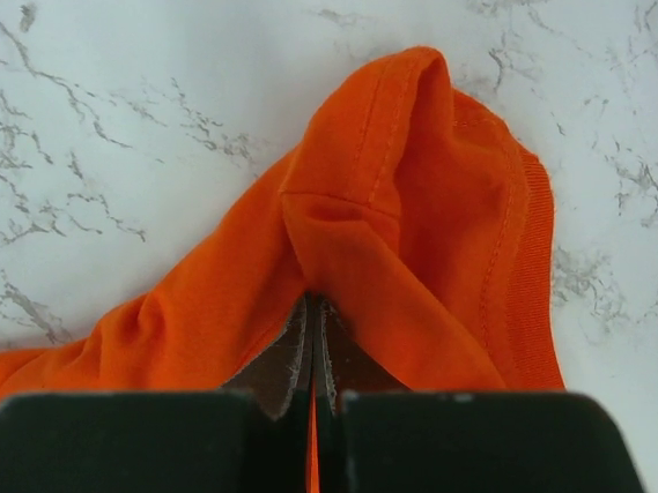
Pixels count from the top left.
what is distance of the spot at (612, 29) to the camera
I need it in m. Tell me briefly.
The distance from the camera to the spot at (612, 29) is 0.155m.
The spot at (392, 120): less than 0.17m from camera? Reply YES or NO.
YES.
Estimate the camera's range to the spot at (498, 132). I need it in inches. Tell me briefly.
The spot at (498, 132) is at a depth of 5.8in.
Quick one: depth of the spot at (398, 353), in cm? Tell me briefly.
Seen from the camera, the spot at (398, 353) lies at a depth of 13.9cm.
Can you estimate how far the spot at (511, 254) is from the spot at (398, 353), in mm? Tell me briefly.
Straight-line distance, the spot at (398, 353) to the spot at (511, 254): 50mm.
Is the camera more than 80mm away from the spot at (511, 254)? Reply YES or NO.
YES.
